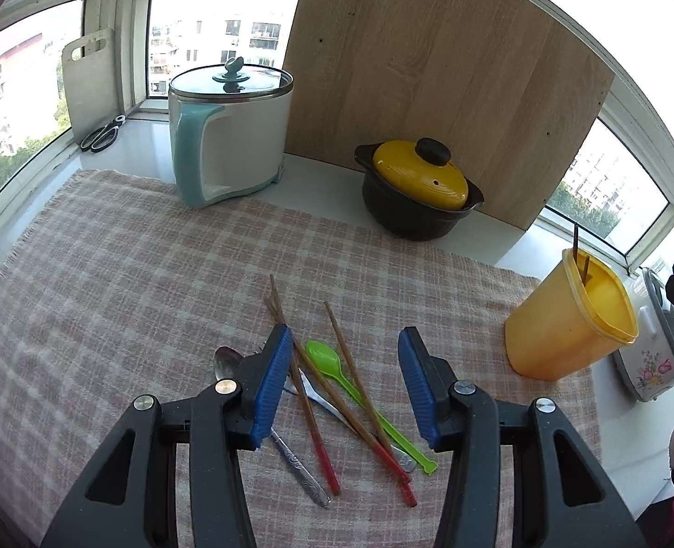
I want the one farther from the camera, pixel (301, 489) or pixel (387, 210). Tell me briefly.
pixel (387, 210)
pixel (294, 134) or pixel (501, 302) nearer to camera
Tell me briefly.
Pixel (501, 302) sits closer.
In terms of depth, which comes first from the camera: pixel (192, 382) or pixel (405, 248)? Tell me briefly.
Should be pixel (192, 382).
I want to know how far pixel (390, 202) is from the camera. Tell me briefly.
That's 34.6 cm.
